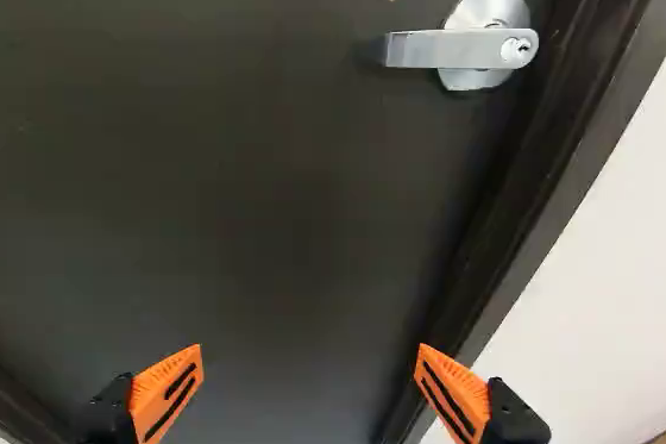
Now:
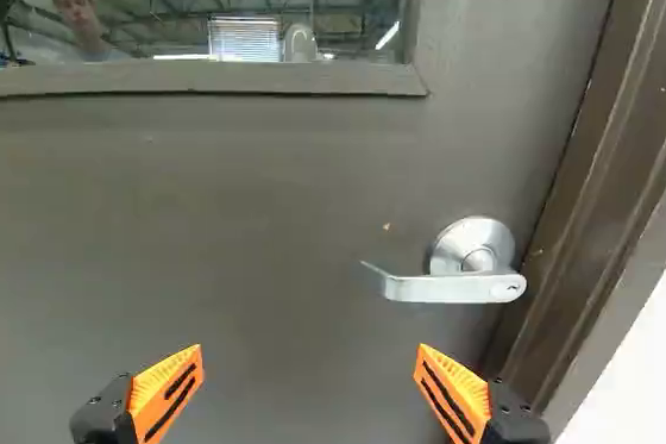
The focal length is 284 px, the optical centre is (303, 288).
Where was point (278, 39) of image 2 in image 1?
out of view
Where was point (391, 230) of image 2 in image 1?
[396, 0]
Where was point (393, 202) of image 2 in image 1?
out of view
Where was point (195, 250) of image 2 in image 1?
[176, 30]
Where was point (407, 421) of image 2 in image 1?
[400, 263]
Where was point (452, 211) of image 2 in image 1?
out of view
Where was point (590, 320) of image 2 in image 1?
[599, 93]
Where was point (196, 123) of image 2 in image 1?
out of view
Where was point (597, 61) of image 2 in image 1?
out of view
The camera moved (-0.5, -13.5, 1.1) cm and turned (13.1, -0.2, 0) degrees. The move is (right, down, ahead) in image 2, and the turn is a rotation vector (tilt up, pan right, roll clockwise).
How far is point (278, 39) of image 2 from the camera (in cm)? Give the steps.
Match in image 1: out of view, so can't triangulate
Estimated depth ≈ 21.8 cm
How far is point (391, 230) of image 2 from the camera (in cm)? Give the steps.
Match in image 1: (396, 0)
Lens distortion: too large to triangulate
Estimated depth ≈ 28.7 cm
